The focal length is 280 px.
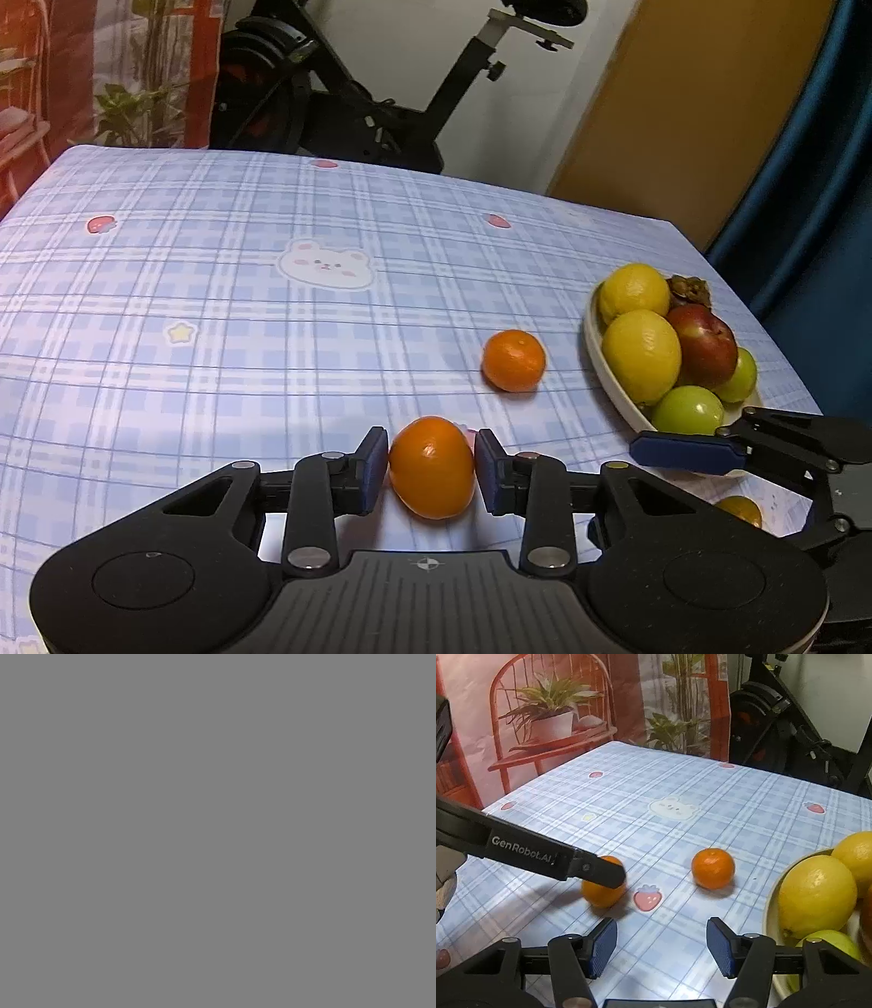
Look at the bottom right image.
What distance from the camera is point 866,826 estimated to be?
0.938 feet

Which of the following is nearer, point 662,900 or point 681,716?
point 662,900

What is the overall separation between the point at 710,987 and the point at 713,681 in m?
1.144

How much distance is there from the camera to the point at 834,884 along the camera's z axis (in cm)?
15.3

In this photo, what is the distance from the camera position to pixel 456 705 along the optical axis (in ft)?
2.185

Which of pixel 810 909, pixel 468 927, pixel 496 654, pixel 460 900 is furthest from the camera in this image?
pixel 496 654

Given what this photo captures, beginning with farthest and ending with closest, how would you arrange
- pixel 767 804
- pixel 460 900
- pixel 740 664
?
pixel 740 664 > pixel 767 804 > pixel 460 900

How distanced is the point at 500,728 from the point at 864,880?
96.7 cm

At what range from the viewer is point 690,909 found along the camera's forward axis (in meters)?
0.221

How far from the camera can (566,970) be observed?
0.068 metres

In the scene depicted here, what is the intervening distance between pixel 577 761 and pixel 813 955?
1.889 feet

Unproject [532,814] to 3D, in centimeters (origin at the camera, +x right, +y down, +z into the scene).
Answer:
(-17.9, -2.6, 39.3)

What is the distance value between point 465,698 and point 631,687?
0.565 meters

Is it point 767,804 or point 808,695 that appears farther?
point 808,695

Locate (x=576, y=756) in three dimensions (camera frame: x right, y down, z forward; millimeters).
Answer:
(-269, -263, 946)

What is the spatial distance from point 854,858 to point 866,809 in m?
0.212

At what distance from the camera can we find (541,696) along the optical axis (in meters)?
0.796

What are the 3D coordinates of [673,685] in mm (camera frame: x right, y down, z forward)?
(71, -554, 975)

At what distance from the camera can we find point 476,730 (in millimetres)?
740

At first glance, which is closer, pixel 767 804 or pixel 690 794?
pixel 767 804

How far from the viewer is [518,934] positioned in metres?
0.213

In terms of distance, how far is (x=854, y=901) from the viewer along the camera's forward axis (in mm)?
152

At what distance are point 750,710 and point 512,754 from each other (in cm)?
96.1
